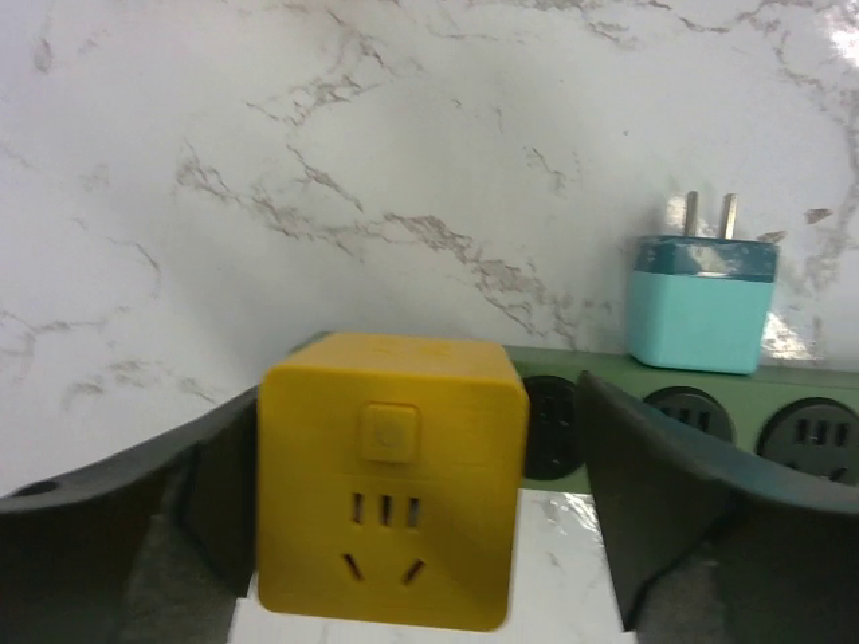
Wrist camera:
Question: After rotating the image 360 degrees, is the green power strip on the left or right of the yellow cube @ <392, 436>?
Answer: right

Question: Which of the yellow cube @ <392, 436> or the teal plug could be slid left, as the camera sees it, without getting any closer to the other?
Answer: the yellow cube

Question: To focus on the yellow cube @ <392, 436> instead of the teal plug, should a photographer set the lens nearer or farther?
Answer: nearer

Question: Measuring distance in pixels from the image's bottom edge, which of the teal plug or the yellow cube @ <392, 436> is farther?
Answer: the teal plug

Question: Is the teal plug closer to the image's left edge than to its right edge?
Answer: no

Question: Towing the yellow cube @ <392, 436> and the green power strip away from the lens together, is the green power strip the trailing one?
Answer: no

